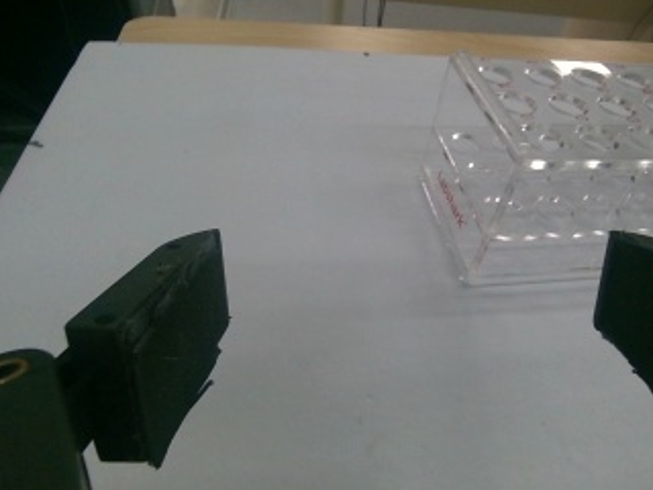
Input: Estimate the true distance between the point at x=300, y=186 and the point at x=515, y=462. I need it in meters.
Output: 0.160 meters
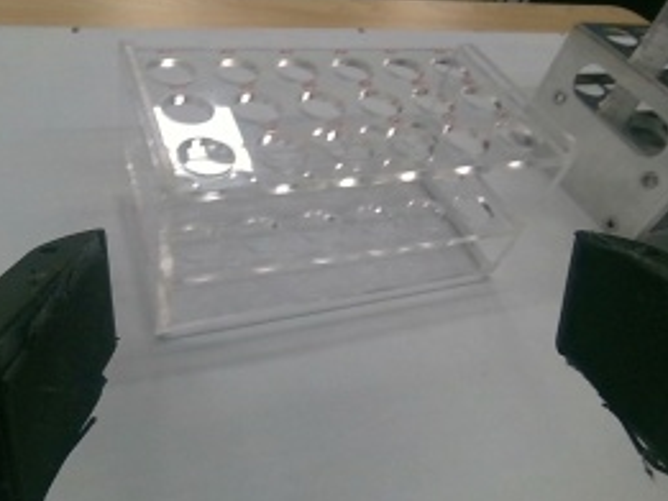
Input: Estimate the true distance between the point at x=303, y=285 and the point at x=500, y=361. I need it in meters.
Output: 0.086 meters
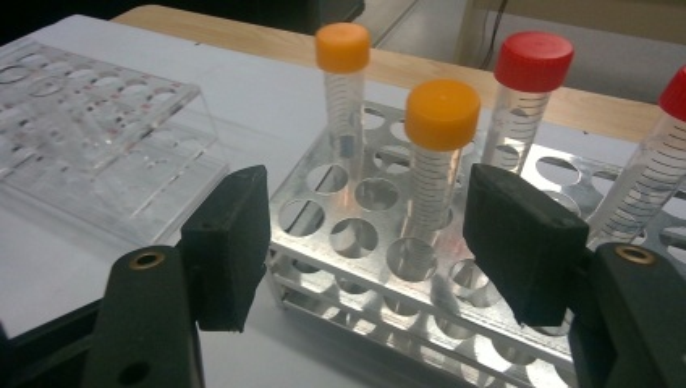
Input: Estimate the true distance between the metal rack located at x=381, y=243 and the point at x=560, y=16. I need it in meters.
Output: 1.427 meters
